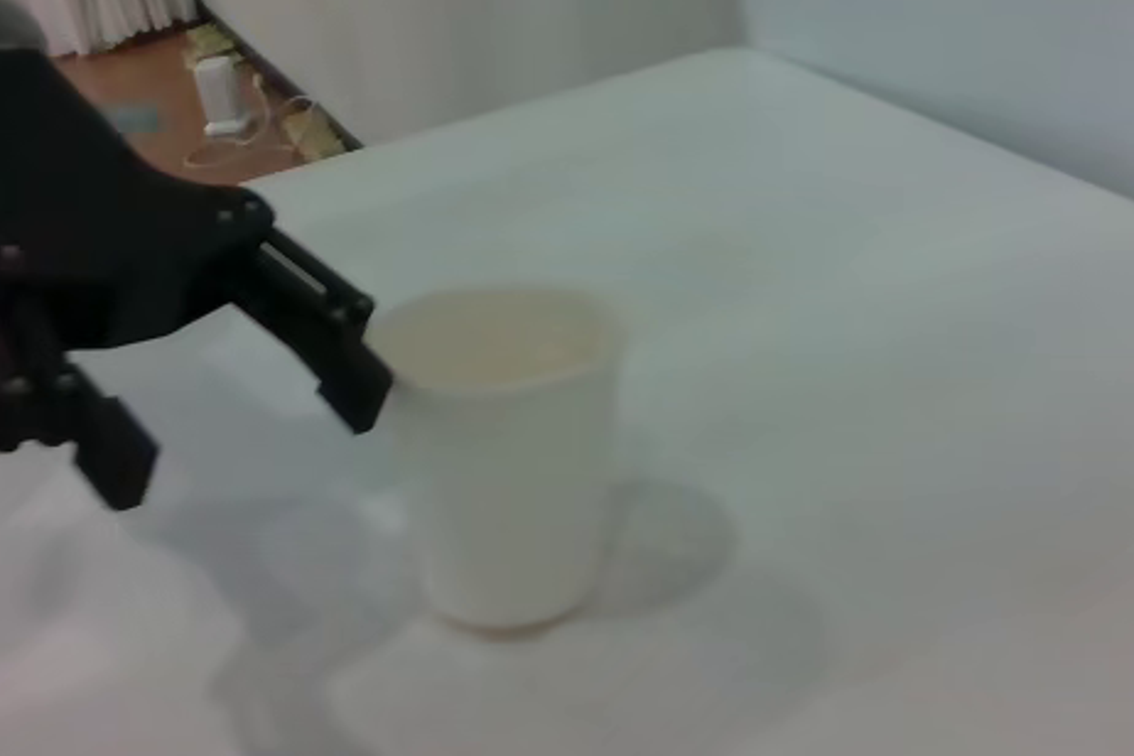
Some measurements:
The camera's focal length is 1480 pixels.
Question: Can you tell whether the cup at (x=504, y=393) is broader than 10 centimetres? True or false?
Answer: false

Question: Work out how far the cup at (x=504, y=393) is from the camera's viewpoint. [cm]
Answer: Its depth is about 36.9 centimetres.

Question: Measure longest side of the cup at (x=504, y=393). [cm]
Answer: My estimate is 9.5 centimetres.

